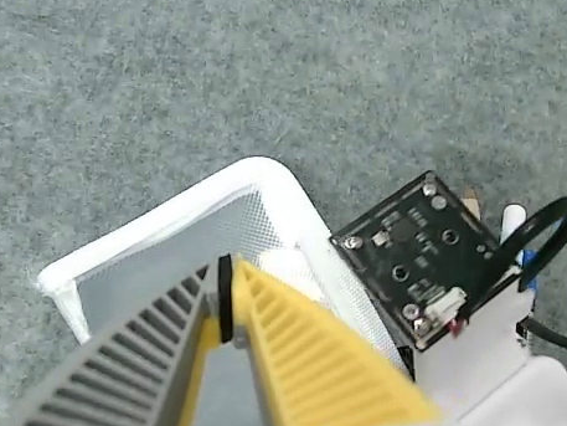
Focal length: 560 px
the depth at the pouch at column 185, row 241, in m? About 0.252 metres.
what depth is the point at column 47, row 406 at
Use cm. It's about 8.2 centimetres away.
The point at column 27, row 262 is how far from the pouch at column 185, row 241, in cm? Estimated: 7.3 centimetres.
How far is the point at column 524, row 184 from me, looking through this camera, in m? The point at column 524, row 184 sits about 0.313 metres away.
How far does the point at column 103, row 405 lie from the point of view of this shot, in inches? About 3.3 inches.
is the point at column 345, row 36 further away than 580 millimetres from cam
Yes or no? No
